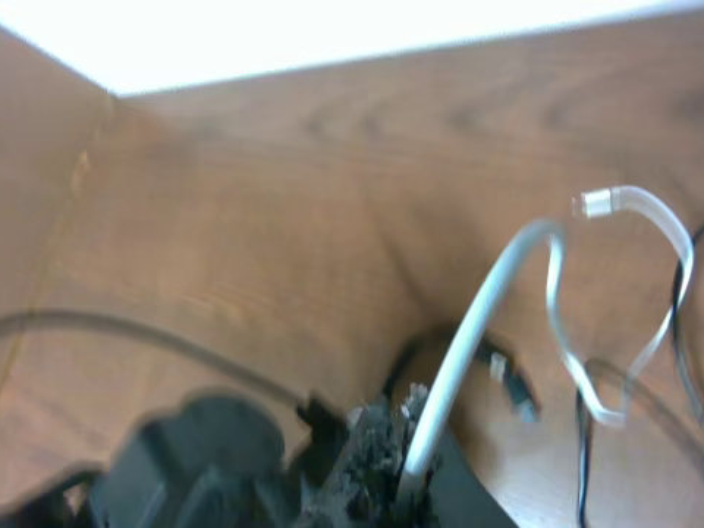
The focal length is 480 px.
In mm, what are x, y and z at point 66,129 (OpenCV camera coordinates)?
(-501, -237, 873)

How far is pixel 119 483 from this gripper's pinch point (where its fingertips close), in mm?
177

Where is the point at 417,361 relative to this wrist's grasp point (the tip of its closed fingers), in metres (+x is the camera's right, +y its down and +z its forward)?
(0.054, 0.055, 0.340)

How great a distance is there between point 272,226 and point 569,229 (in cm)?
34.7

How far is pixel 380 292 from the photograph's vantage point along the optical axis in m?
0.48

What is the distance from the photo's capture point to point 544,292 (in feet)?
1.28

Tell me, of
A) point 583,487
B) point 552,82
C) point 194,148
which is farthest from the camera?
point 194,148

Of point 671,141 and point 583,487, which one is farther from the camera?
point 671,141

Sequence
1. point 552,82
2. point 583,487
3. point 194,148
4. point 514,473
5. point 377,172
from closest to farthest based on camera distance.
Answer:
1. point 583,487
2. point 514,473
3. point 552,82
4. point 377,172
5. point 194,148

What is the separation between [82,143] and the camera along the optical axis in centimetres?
89.6

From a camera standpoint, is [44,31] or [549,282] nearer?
[549,282]

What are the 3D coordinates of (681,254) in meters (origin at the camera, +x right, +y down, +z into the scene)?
(0.251, -0.007, 0.342)

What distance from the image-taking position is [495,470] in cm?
37.0

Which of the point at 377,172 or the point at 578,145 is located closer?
the point at 578,145

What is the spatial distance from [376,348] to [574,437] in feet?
0.63

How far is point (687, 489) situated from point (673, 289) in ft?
0.45

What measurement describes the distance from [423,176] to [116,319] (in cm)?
49.7

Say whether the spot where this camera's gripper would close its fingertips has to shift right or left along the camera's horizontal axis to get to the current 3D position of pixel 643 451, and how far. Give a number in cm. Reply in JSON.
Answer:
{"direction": "right", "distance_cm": 19.9}

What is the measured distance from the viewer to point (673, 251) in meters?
0.34

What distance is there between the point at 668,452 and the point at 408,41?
47.7 centimetres

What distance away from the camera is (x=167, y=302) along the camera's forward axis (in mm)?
659

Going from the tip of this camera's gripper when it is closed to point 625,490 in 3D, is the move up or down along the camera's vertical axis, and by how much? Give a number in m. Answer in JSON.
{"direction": "down", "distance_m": 0.125}

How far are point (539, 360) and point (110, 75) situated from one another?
84.1cm

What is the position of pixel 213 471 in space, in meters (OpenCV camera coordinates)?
(-0.063, 0.094, 0.221)

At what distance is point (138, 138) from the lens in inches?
33.01

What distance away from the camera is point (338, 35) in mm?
570

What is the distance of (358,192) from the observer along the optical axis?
0.53m
